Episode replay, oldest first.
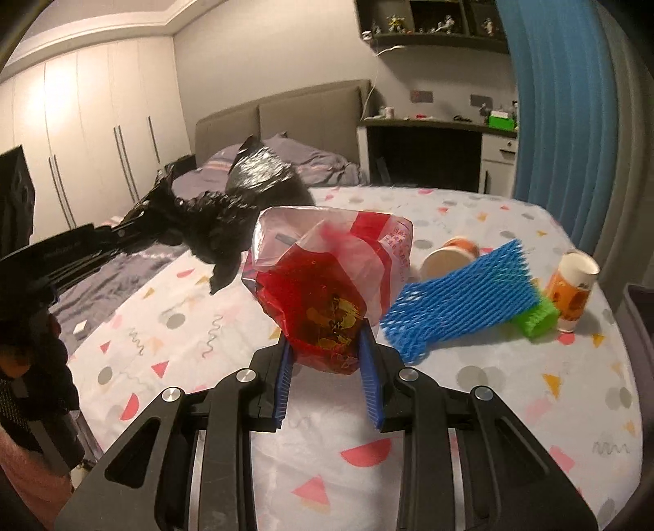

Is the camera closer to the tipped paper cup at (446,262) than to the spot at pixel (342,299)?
no
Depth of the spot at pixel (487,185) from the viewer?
45.5 inches
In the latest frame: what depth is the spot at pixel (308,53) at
59.3 inches
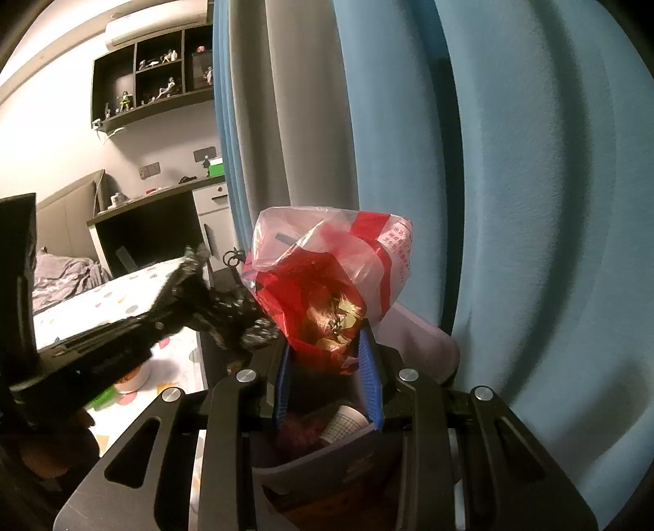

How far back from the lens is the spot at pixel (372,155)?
9.7 inches
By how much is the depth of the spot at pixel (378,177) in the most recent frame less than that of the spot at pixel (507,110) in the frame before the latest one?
36.0 inches
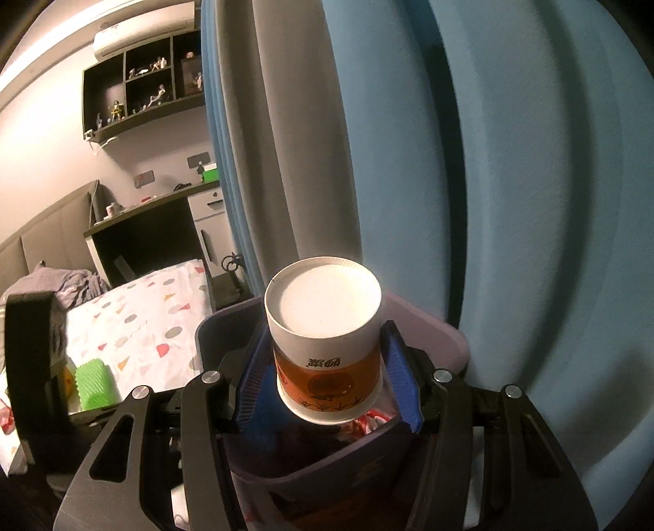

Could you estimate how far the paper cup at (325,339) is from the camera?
3.7 inches
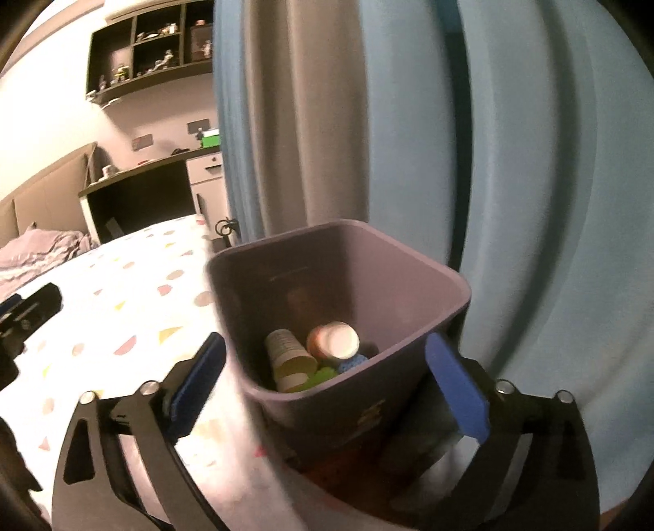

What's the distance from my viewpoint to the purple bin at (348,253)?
15.6 inches
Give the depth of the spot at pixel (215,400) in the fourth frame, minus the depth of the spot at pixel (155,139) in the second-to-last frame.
-47.8 inches
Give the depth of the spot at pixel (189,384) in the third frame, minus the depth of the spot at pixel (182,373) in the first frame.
-6.4 inches
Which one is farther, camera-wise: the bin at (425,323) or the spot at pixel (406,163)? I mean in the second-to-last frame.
the bin at (425,323)
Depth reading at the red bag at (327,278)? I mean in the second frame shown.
4.4 inches
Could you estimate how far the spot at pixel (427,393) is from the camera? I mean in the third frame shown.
2.7 inches
